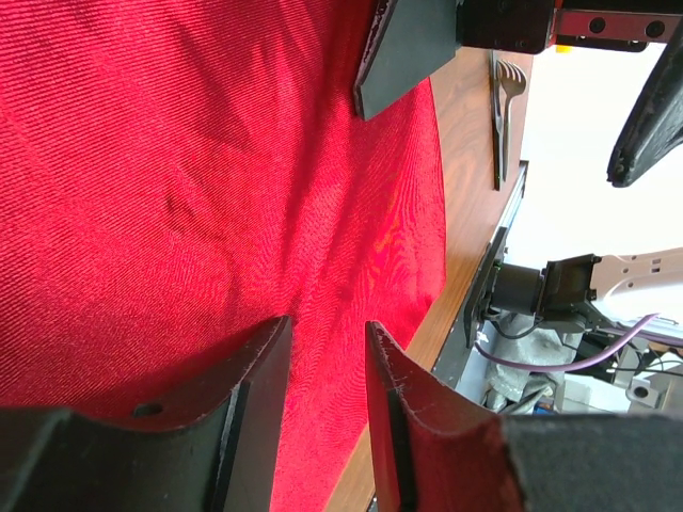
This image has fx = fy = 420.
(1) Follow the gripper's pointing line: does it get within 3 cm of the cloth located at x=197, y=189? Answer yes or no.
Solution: No.
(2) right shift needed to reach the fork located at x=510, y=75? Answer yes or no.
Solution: Yes.
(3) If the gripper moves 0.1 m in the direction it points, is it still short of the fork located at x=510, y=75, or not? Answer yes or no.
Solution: Yes.
